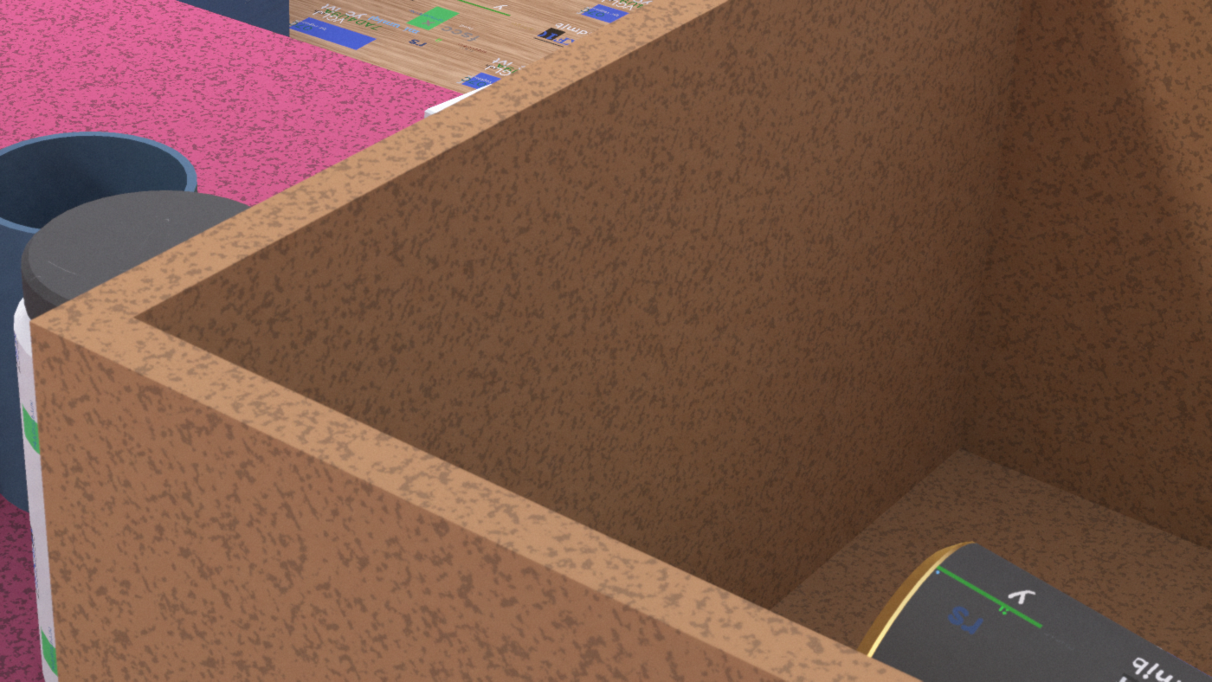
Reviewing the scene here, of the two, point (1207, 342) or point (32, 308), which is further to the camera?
point (1207, 342)

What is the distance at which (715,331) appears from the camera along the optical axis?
687 millimetres

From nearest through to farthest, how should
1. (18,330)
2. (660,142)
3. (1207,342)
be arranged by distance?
(660,142) < (18,330) < (1207,342)

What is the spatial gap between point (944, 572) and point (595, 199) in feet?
0.404

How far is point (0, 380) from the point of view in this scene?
2.605 ft

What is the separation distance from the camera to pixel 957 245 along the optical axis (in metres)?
0.802

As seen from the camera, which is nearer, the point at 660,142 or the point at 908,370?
the point at 660,142

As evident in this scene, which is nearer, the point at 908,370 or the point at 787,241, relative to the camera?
the point at 787,241

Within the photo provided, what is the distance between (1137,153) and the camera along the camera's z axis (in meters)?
0.776

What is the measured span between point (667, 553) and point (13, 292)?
0.218m

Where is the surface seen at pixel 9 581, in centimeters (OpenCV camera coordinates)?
(-18.3, 7.4, 78.2)

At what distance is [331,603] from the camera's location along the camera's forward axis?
0.464 metres

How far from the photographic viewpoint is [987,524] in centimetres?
82.4

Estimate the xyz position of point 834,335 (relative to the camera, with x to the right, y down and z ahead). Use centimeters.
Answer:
(6.7, -0.2, 75.0)

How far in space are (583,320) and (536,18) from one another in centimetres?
217.7

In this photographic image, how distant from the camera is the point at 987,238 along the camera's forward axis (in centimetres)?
82.0

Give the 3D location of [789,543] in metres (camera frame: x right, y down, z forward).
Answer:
(0.056, 0.061, 0.775)

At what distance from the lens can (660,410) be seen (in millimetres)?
677

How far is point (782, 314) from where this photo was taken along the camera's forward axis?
71.7 centimetres

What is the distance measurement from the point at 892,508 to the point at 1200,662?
11.4 cm

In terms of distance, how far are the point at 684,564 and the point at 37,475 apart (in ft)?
0.590

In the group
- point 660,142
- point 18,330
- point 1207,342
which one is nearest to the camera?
point 660,142

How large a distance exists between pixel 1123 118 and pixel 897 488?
14.2cm
